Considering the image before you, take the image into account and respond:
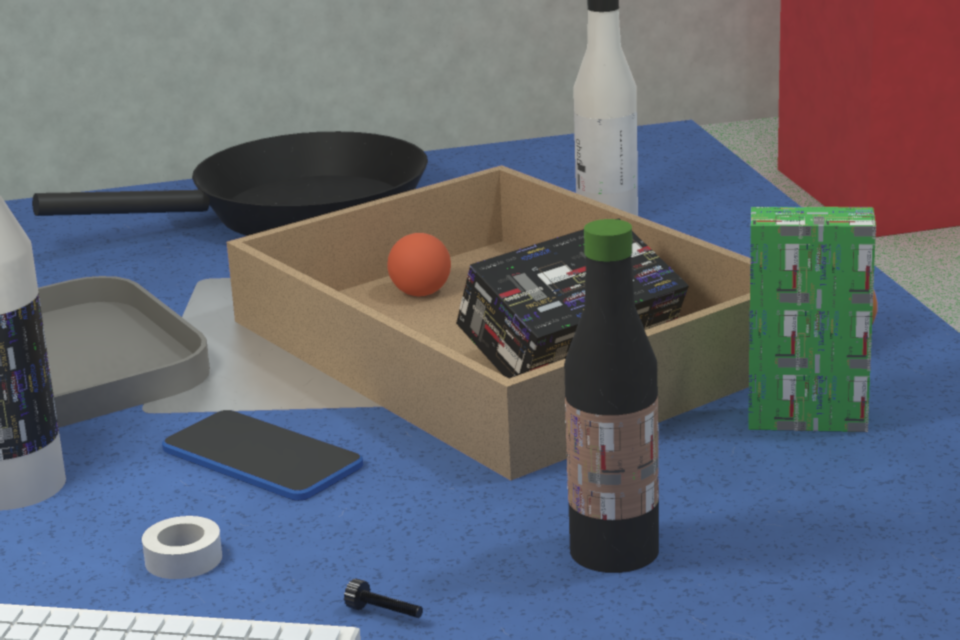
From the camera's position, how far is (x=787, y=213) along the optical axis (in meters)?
1.376

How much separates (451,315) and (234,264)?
193 millimetres

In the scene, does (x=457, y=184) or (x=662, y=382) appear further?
(x=457, y=184)

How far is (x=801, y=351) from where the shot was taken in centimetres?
139.1

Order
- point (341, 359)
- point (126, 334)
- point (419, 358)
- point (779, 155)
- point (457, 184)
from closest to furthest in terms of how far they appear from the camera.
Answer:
point (419, 358), point (341, 359), point (126, 334), point (457, 184), point (779, 155)

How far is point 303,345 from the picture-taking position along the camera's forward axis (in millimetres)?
1569

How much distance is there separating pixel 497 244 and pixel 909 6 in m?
2.518

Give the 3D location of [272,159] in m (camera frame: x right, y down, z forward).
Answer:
(-0.221, -0.171, 2.010)

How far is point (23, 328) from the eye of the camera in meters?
1.320

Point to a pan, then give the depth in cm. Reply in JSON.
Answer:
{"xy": [269, 181], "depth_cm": 200.4}

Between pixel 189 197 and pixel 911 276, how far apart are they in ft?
8.219

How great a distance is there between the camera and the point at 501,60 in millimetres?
4917

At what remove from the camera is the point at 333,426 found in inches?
57.49

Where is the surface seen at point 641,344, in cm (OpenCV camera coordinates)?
(10.2, 1.5, 119.2)

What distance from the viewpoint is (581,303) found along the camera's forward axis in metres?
1.486

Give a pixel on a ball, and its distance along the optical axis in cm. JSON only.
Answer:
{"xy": [419, 264], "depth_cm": 165.7}

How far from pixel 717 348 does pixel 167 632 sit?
1.660 feet

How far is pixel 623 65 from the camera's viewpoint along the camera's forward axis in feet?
5.844

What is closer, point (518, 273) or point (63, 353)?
point (518, 273)
